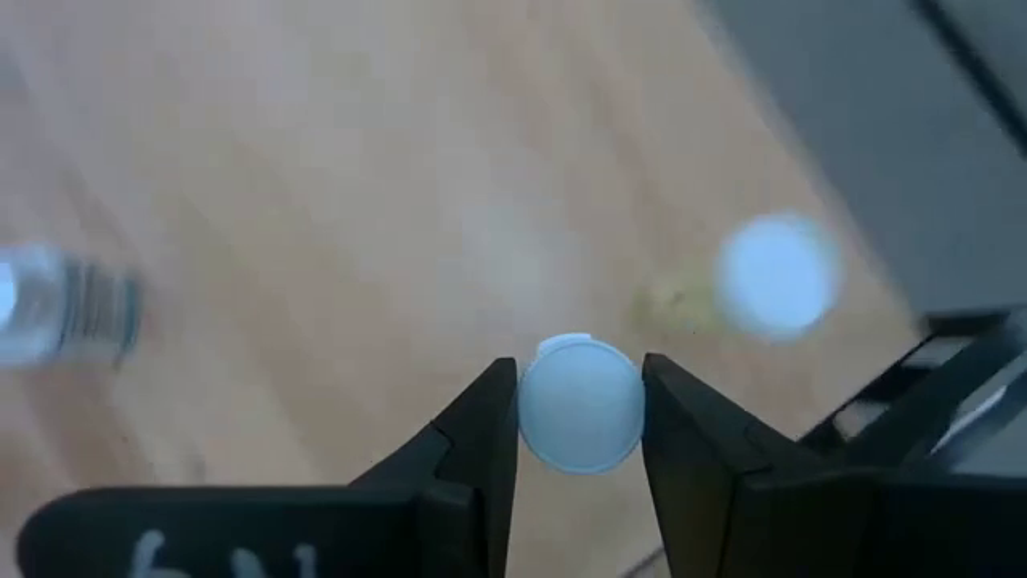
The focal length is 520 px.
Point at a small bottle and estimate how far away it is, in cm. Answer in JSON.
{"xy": [69, 304], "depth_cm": 23.5}
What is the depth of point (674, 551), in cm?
8.5
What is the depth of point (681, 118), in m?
0.182
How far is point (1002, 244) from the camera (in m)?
1.162
